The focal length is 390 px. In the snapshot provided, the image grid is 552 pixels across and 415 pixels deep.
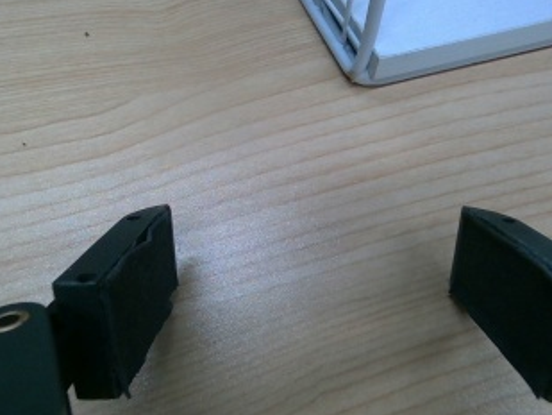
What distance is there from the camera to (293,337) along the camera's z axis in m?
0.099

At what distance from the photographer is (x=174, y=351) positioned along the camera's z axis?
97 millimetres

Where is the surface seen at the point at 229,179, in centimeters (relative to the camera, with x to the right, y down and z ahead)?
(-1.5, -0.9, 12.1)

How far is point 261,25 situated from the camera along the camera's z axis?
158 mm

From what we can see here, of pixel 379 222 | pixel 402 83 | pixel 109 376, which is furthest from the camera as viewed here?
pixel 402 83

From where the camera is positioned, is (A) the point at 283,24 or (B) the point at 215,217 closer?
(B) the point at 215,217

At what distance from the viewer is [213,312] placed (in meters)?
0.102

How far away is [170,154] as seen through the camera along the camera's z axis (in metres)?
0.126

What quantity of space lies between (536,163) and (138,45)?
14.9 cm

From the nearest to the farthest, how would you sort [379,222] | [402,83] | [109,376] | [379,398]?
[109,376]
[379,398]
[379,222]
[402,83]

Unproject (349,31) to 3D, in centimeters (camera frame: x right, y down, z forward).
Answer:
(2.6, -6.2, 13.7)

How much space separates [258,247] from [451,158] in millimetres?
69

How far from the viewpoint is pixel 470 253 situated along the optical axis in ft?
0.273

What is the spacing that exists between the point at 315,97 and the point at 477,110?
0.187 ft

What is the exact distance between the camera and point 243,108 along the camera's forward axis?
0.446 ft

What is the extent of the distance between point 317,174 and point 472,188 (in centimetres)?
4.8

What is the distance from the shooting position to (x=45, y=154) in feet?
0.414

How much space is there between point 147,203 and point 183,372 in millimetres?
50

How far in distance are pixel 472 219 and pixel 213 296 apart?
2.59 inches

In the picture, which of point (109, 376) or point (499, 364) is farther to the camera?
point (499, 364)

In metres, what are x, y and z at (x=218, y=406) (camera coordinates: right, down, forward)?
(-0.014, 0.047, 0.091)

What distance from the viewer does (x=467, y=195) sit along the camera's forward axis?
119 mm
